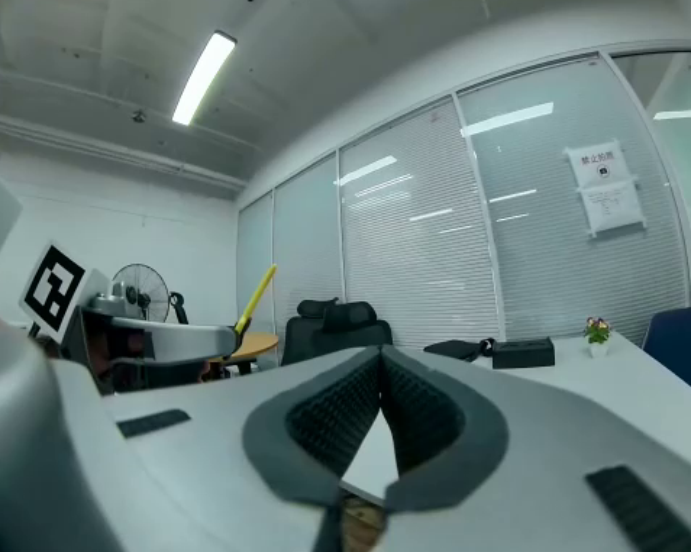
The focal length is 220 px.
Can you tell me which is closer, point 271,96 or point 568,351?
point 568,351

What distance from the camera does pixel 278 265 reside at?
7.488ft

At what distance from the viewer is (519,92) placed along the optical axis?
2.431 feet

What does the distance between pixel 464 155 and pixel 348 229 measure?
964 millimetres

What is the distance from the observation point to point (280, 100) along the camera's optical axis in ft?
7.484

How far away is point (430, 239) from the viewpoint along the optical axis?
1.197 meters

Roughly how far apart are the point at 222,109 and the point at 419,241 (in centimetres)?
311.2

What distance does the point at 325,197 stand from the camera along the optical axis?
181.3 centimetres

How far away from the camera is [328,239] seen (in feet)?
5.829

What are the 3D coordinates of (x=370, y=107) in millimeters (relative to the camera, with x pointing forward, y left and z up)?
(1480, -163, 1389)

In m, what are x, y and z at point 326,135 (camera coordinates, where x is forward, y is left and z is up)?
(1.825, 0.218, 1.322)

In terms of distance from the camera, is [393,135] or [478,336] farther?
[393,135]

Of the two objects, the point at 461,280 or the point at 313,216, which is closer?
the point at 461,280

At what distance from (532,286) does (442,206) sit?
2.173 feet

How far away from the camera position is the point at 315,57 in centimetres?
170.8

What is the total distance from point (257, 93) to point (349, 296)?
8.933ft

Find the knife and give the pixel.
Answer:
(257,296)

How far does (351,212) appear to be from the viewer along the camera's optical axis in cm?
161.2
